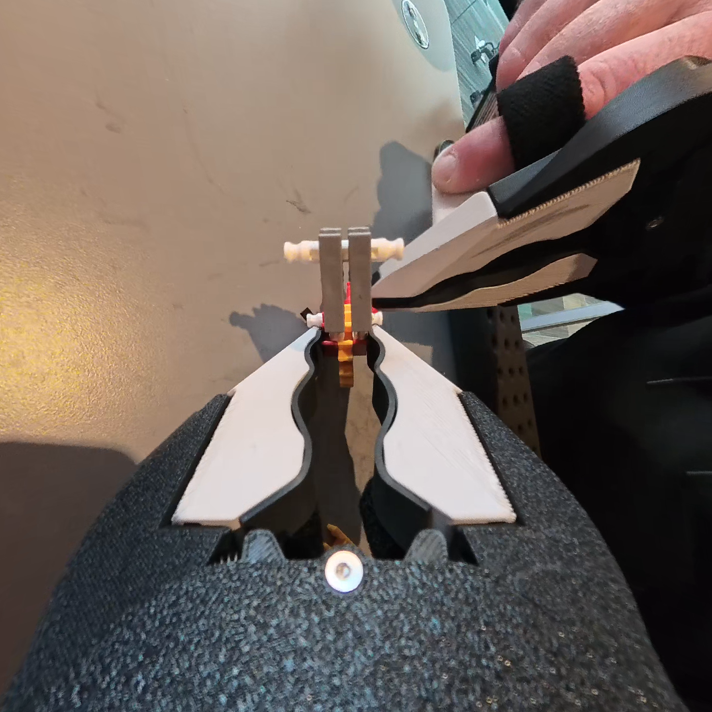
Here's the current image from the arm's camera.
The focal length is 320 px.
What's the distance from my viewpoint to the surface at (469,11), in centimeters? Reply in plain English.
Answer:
Along the camera's viewing axis, the surface at (469,11) is 257.5 centimeters out.
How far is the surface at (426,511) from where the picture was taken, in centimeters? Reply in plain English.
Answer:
The surface at (426,511) lies at roughly 6.4 centimeters from the camera.
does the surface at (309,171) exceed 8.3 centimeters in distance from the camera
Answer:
Yes
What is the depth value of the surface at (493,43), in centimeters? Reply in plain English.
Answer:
The distance between the lens and the surface at (493,43) is 281.6 centimeters.
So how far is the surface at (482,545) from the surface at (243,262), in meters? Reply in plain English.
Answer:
The Euclidean distance from the surface at (482,545) to the surface at (243,262) measures 0.126 meters.
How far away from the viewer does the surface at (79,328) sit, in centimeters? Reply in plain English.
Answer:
In camera coordinates, the surface at (79,328) has a depth of 9.4 centimeters.
